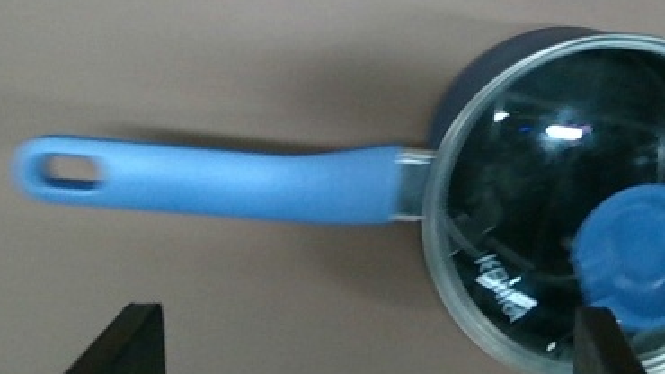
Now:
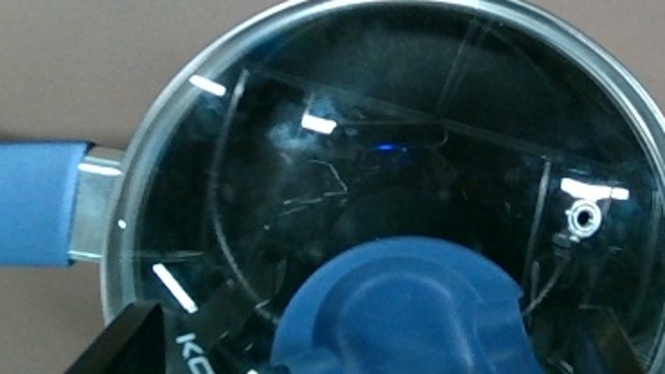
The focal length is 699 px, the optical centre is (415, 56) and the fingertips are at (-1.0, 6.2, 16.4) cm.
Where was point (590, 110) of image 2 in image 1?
out of view
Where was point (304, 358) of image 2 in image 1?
[587, 257]
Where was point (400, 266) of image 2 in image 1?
[635, 202]
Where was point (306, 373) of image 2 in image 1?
[587, 264]
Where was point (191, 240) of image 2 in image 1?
[467, 203]
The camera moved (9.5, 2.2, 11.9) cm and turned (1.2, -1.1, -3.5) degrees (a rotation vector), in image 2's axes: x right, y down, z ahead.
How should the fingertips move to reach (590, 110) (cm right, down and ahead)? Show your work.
Match in image 1: out of view, so can't triangulate
Depth by eye ≈ 20.5 cm
Right of the camera = (x − centre x) × depth ÷ focal length = (590 − 415) × 20.5 ÷ 699 = 5.1 cm
Down from the camera = (y − centre y) × depth ÷ focal length = (110 − 56) × 20.5 ÷ 699 = 1.6 cm
Offset = (right, down, depth) − fingertips = (5.1, 1.6, 20.5) − (-1.0, 6.2, 16.4) = (6.1, -4.6, 4.1) cm
Would closing now pinch that exact spot? no
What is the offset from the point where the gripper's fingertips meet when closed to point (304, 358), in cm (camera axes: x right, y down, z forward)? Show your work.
Match in image 1: (587, 257)
Lens distortion: small
Corrected for the turn = (587, 257) rotated by (-1.2, 1.1, 3.5) degrees = (589, 285)
Shift in x = 589 − 304 = 285 px
Pixels from centre = 589 − 415 = 174 px
Depth = (focal length × move right − pixels from centre × move ahead) ÷ shift = (699 × 9.5 − 174 × 11.9) ÷ 285 = (6640.5 − 2070.6) ÷ 285 = 4569.9 ÷ 285 = 16.0 cm
Right of the camera = (x − centre x) × depth ÷ focal length = (304 − 415) × 16.0 ÷ 699 = -2.5 cm
Down from the camera = (y − centre y) × depth ÷ focal length = (358 − 56) × 16.0 ÷ 699 = 6.9 cm
Offset = (right, down, depth) − fingertips = (-2.5, 6.9, 16.0) − (-1.0, 6.2, 16.4) = (-1.5, 0.7, -0.4) cm
Would closing now pinch that exact spot? yes
